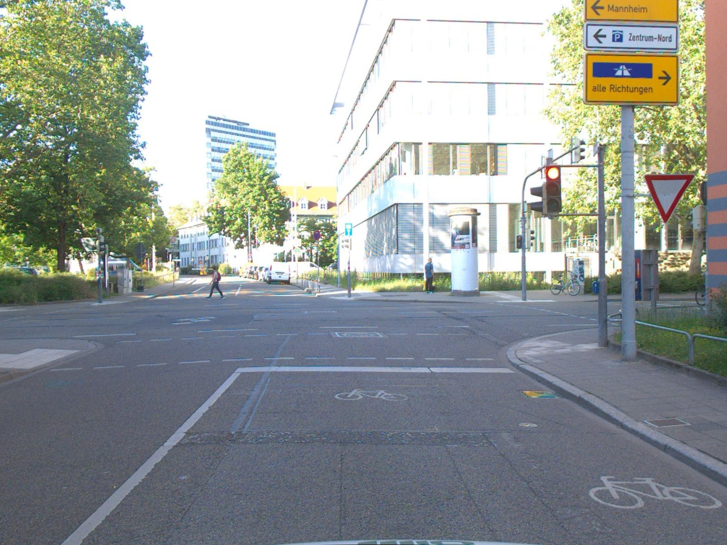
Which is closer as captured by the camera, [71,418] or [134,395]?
[71,418]

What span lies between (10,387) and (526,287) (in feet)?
108

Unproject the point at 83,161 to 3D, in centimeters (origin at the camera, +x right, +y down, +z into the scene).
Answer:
(-1429, -541, 3775)

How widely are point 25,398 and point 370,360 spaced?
17.2 feet

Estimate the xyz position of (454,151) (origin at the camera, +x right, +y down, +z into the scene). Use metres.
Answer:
(6.48, -8.30, 52.34)

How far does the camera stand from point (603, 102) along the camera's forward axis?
36.4 ft

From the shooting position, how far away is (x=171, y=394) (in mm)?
9343

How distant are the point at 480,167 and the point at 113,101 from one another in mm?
27453

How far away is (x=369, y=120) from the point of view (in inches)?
2366

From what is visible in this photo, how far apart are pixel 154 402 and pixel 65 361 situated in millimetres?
5577

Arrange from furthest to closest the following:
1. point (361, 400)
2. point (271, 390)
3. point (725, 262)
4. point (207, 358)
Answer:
point (725, 262) > point (207, 358) > point (271, 390) > point (361, 400)

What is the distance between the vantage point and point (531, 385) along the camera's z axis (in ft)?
32.6

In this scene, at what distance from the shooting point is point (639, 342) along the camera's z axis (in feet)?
39.4

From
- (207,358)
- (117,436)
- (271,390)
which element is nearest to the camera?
(117,436)

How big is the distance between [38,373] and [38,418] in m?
4.34

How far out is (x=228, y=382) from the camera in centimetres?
1007

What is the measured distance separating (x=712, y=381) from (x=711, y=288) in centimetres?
304

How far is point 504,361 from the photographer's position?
40.9 ft

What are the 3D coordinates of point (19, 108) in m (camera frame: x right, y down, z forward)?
(-13.98, -6.36, 30.10)

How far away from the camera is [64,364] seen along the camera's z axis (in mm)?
13231

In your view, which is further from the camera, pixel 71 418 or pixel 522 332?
pixel 522 332

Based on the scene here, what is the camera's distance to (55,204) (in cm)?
4075

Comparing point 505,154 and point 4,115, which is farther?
point 505,154
